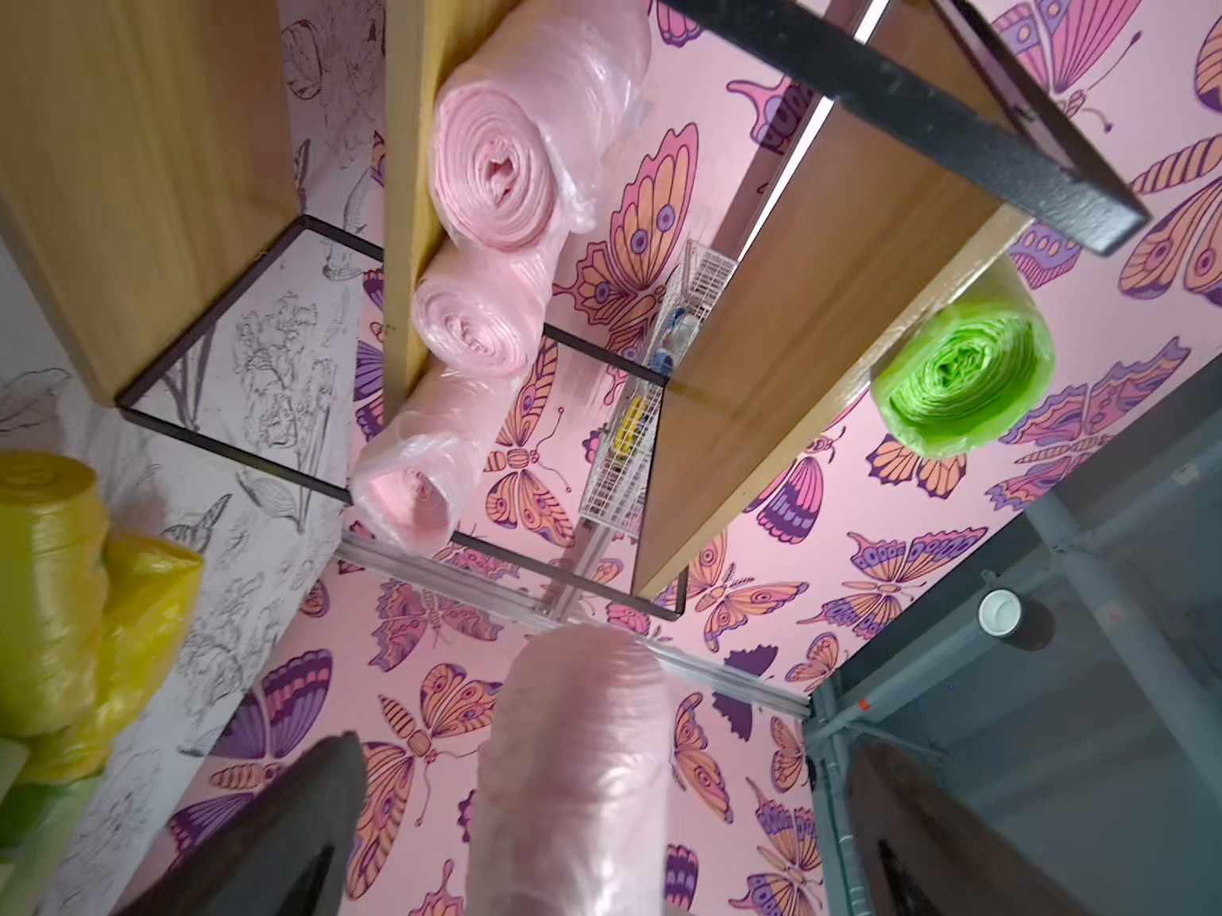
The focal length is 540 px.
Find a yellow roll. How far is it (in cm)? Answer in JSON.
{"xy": [24, 504], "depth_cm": 23.8}
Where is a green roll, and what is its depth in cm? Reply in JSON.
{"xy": [972, 372], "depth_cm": 19.2}
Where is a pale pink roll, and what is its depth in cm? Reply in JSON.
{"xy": [537, 104], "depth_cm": 15.9}
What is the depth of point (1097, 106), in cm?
48.9
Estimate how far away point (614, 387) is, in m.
0.73
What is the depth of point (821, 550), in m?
0.88
